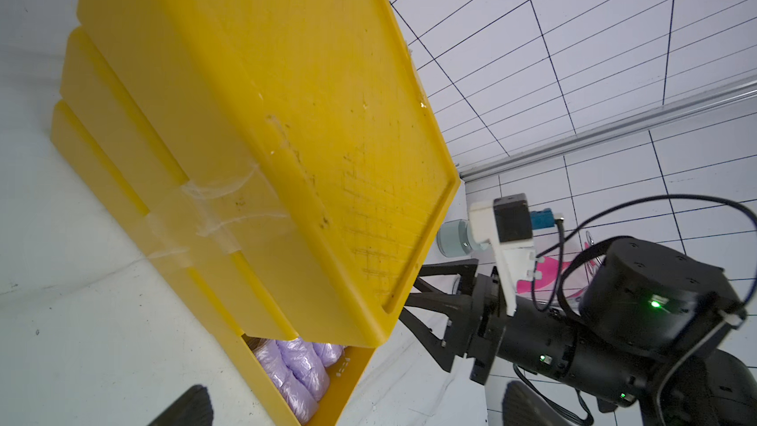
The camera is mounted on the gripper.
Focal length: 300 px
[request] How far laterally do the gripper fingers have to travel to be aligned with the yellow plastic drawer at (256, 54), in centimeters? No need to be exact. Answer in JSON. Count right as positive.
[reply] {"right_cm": -4}
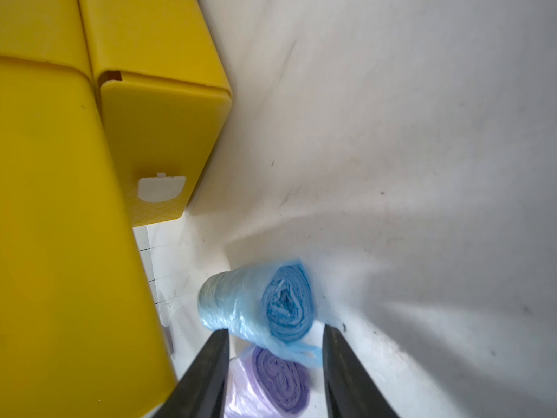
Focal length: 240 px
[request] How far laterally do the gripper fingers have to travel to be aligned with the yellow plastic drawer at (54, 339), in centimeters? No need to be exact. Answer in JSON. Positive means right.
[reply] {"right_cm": -7}
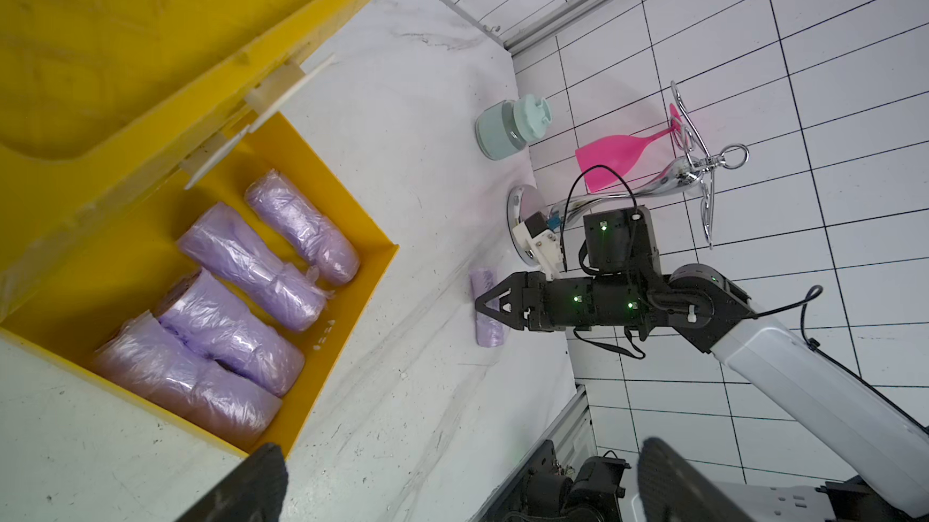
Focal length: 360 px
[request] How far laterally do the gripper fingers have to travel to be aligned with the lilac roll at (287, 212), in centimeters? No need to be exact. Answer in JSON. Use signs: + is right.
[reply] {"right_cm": -13}
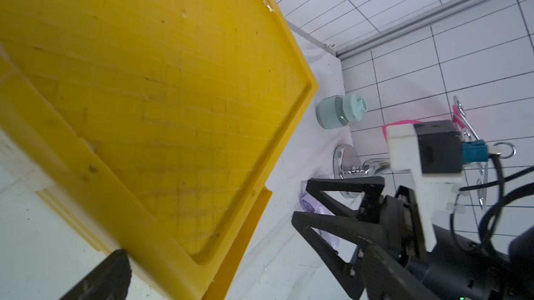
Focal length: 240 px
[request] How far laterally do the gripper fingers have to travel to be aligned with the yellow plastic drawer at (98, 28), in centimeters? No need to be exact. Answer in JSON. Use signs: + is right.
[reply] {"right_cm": -6}
